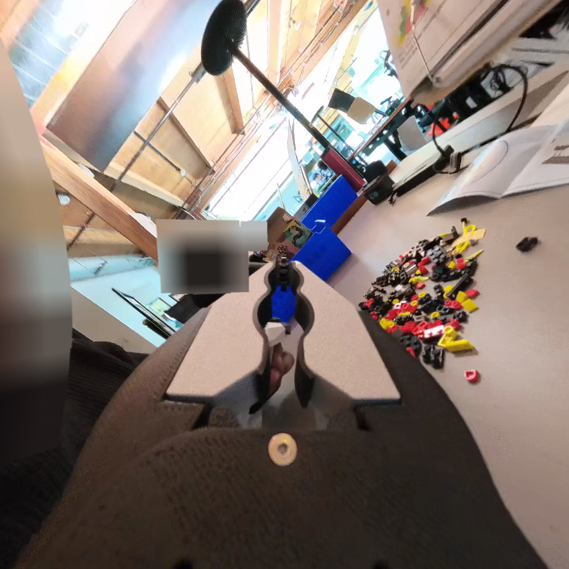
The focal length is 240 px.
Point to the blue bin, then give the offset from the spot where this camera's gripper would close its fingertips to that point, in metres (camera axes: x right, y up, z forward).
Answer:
(326, 243), offset (0.101, 0.085, 0.424)

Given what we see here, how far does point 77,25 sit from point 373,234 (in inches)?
94.67

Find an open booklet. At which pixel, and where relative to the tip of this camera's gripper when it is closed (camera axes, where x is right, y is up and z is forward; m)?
(508, 172), offset (0.262, 0.117, 0.127)

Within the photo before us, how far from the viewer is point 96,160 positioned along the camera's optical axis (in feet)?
7.204

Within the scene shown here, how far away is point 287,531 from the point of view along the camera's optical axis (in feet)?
0.130

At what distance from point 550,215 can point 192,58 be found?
4.392 meters

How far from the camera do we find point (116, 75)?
6.667 ft

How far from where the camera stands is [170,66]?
2.198m

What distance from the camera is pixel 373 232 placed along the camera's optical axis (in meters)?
0.567

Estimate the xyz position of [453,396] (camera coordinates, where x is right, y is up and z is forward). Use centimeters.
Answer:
(11.9, -7.9, 16.9)

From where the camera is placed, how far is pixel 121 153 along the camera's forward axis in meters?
3.411

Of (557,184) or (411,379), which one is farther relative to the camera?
(557,184)

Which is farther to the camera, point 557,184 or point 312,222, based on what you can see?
point 312,222

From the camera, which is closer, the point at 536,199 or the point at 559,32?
the point at 536,199

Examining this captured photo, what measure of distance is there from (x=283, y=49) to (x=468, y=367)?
6.625 meters

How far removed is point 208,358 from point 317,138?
187.1 centimetres

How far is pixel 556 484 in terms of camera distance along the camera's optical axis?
0.107 m

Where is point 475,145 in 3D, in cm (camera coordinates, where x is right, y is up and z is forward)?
(34.9, 25.5, 43.6)

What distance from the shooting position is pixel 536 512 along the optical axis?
10.7 cm
